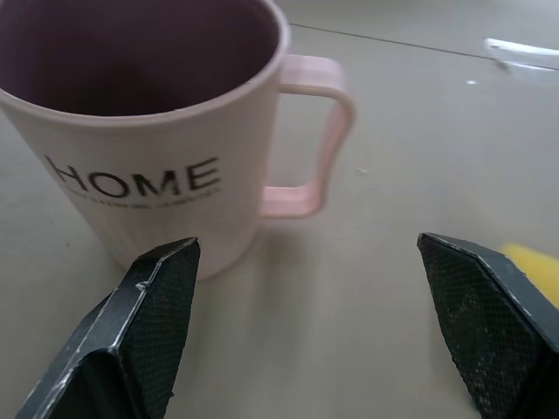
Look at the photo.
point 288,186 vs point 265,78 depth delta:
8cm
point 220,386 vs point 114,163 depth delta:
4cm
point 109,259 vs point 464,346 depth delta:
7cm
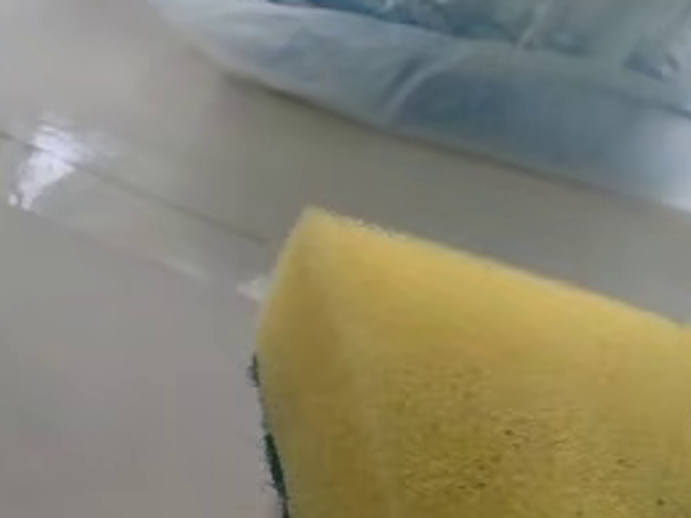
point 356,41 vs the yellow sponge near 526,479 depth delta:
29cm
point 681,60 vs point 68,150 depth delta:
16cm
